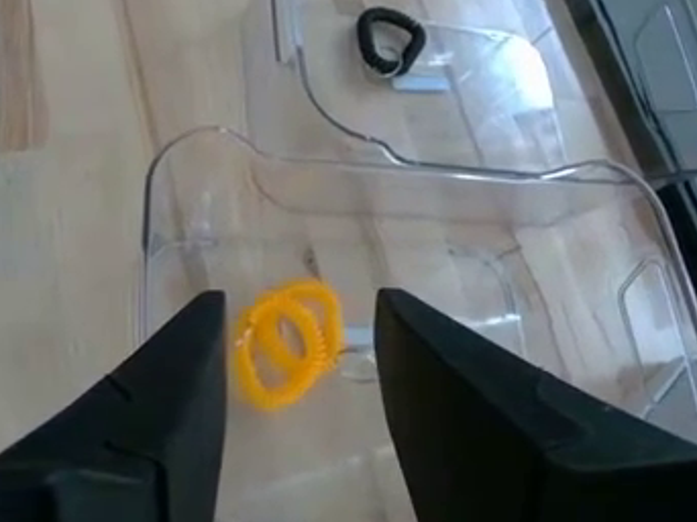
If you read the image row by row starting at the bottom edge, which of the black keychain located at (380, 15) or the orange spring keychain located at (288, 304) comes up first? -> the orange spring keychain
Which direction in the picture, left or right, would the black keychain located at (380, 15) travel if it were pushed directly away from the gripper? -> right
